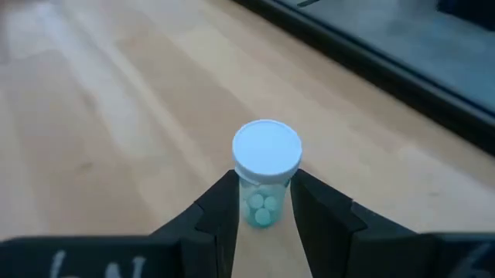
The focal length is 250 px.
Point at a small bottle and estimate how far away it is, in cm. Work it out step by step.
Position in the image: (267, 146)
Opposite edges: (239, 176), (296, 169)
Apparent size = √((296 − 239)² + (176 − 169)²) = 57 px
True size ≈ 2.1 cm
Depth = focal length × true size / apparent size = 250 × 2.1 / 57 = 9.2 cm
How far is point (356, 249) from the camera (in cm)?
6.0
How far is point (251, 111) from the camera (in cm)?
18.5
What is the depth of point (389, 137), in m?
0.172
